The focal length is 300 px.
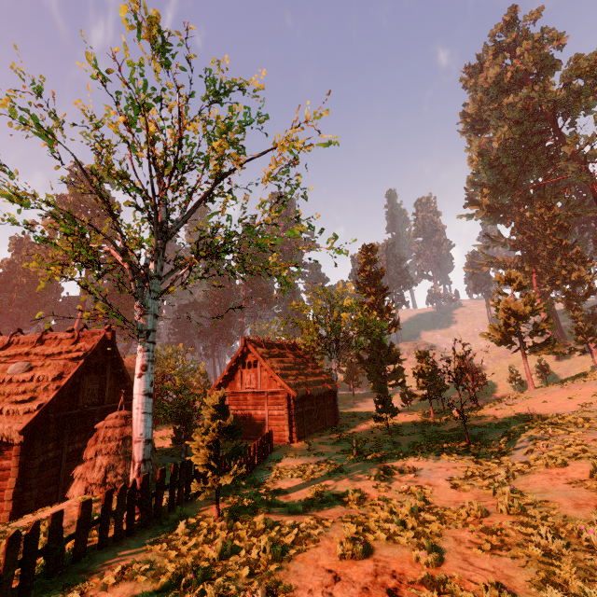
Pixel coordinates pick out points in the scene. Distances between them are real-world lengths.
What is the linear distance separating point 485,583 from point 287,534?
4480 mm

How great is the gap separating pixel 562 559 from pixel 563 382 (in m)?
28.6

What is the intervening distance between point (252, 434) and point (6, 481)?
47.1 ft

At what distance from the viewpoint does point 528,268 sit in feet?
174

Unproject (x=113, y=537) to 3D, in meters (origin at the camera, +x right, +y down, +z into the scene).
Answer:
(-4.76, 6.15, 7.67)

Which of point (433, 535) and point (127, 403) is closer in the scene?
point (433, 535)

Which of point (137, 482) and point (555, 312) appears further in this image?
point (555, 312)

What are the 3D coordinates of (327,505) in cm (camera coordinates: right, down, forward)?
(106, 744, 1075)

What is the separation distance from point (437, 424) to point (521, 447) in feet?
36.8

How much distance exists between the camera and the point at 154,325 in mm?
10898

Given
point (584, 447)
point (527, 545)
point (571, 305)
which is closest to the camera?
point (527, 545)

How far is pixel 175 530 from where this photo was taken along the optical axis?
827 cm

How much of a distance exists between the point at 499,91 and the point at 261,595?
78.3m

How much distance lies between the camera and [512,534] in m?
6.49

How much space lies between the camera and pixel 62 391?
44.2 feet

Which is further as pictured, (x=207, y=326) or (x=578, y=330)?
(x=207, y=326)

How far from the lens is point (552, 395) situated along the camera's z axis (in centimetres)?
2400

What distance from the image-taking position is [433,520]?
25.7 feet

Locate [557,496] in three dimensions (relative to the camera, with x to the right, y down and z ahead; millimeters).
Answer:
(7026, 5380, 8102)

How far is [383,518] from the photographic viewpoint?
8.42m

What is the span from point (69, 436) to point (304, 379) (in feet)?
52.0

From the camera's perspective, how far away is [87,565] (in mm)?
6586

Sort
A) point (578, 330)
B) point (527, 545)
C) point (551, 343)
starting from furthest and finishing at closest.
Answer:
point (578, 330) > point (551, 343) > point (527, 545)
